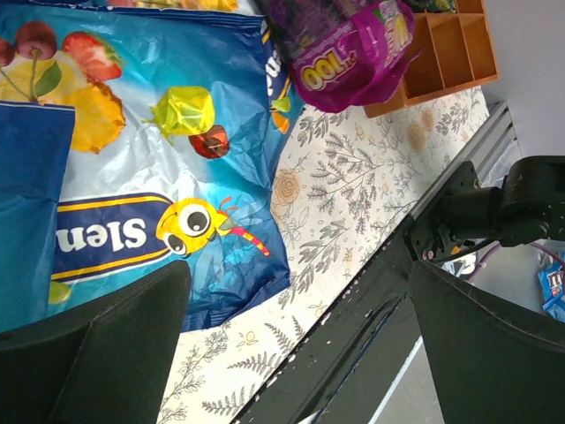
Length of the straight line joining point x=103, y=140 and point x=322, y=242, in inches? Just the number.
Answer:
8.2
From the camera's viewpoint, is point x=550, y=357 closer in than point x=462, y=270? Return a boolean.
Answer:
True
Let me know the depth of point x=251, y=98. Give it in inches. Just the number.
Answer:
9.9
Say the depth of point x=38, y=229. Give it in inches. Just the number.
Answer:
6.7
